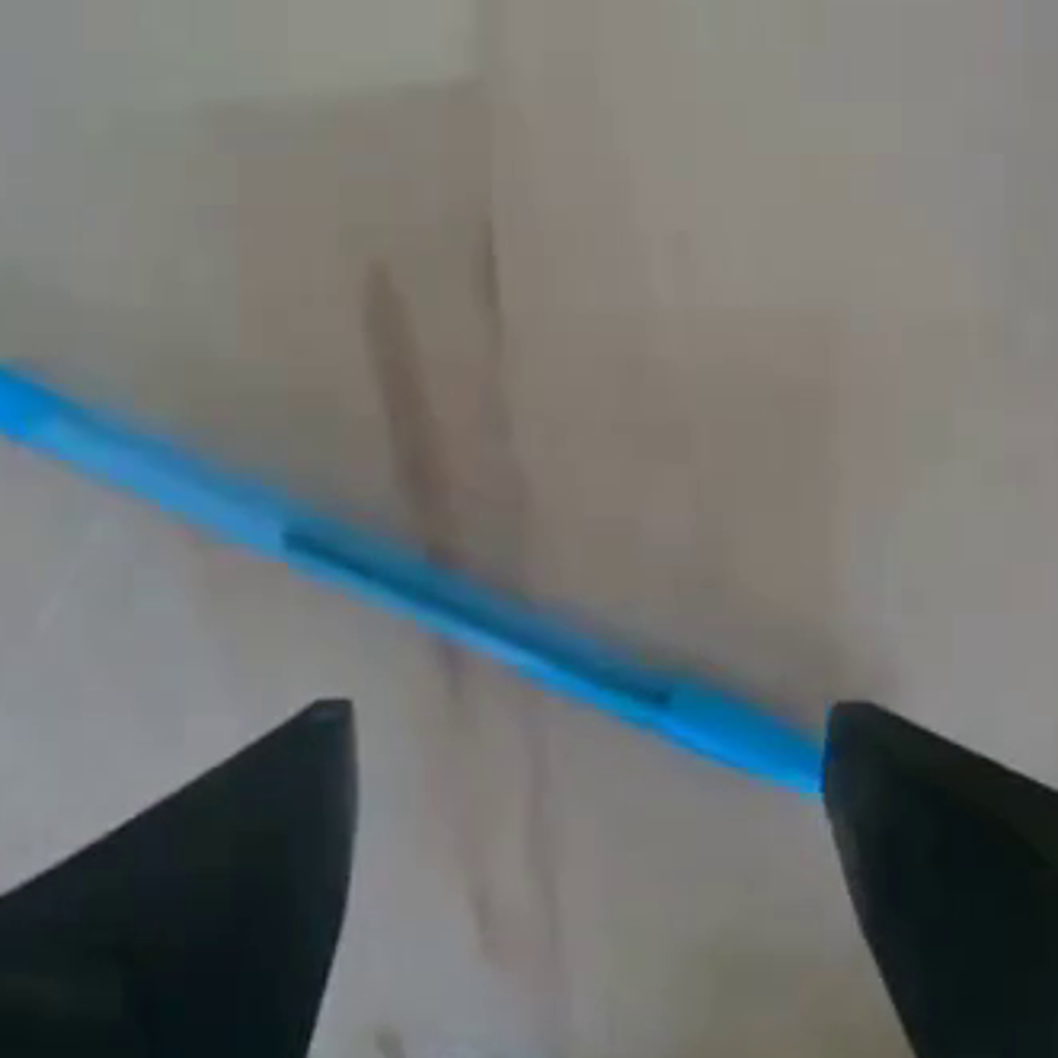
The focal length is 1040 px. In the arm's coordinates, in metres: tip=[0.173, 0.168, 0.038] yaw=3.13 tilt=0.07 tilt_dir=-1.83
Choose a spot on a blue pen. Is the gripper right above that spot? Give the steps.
Blue pen: at (397, 583)
Spot straight below the gripper: (557, 597)
Error right in the picture ≈ -0.024 m
Error up in the picture ≈ 0.004 m
Picture right, in the arm's axes = (cos(yaw), sin(yaw)) = (cos(3.13), sin(3.13)) = (-1.000, 0.012)
Picture up, in the arm's axes = (-sin(yaw), cos(yaw)) = (-0.012, -1.000)
Move = error right * picture right + error up * picture up = -0.024 * (-1.000, 0.012) + 0.004 * (-0.012, -1.000) = (0.024, -0.004) m
Goal = tip + move = (0.173, 0.168) + (0.024, -0.004) = (0.197, 0.164) m
Distance to move = sqrt(0.024^2 + (-0.004)^2) = 0.024 m
Lined up (within 0.02 m)? 0.024 >= 0.02, so no
